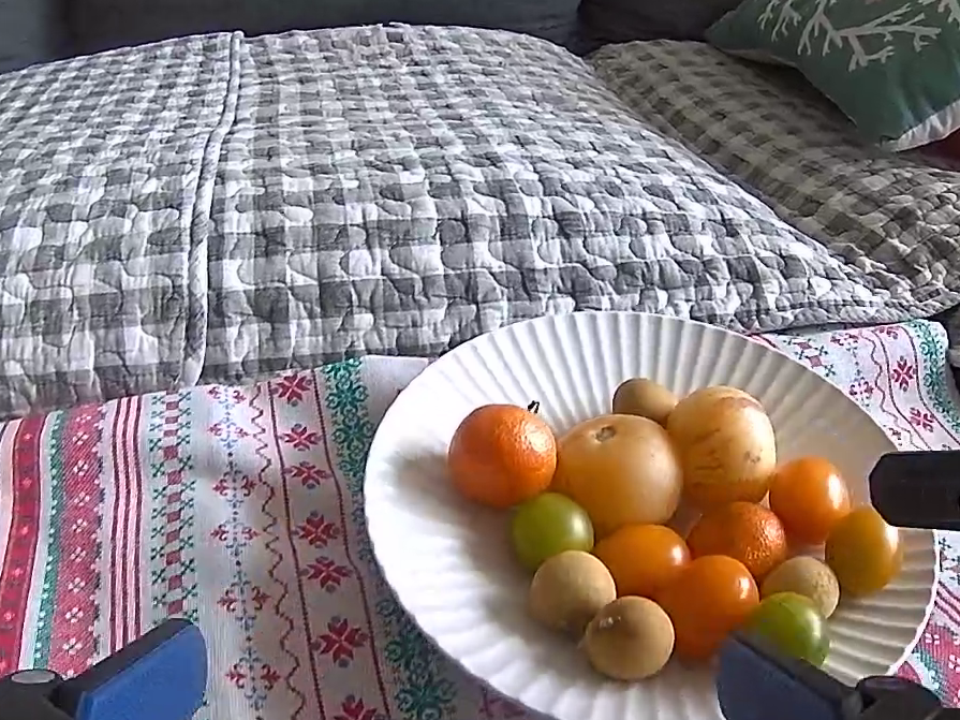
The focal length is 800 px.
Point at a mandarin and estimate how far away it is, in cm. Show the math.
Position in the image: (503, 454)
Edge pixels: (452, 439), (553, 473)
Size in pixels = √((553 - 452)² + (473 - 439)²) = 107 px
Real size ≈ 3.8 cm
Distance from the camera = focal length · real size / size in pixels = 800 · 3.8 / 107 = 28.4 cm
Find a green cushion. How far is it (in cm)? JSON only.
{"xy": [916, 14], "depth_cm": 45.2}
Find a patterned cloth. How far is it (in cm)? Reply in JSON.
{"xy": [4, 550], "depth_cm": 28.7}
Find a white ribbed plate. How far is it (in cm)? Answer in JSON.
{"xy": [487, 626], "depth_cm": 24.7}
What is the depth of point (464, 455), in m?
0.283
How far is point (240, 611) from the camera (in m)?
0.268
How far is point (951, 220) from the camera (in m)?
0.417
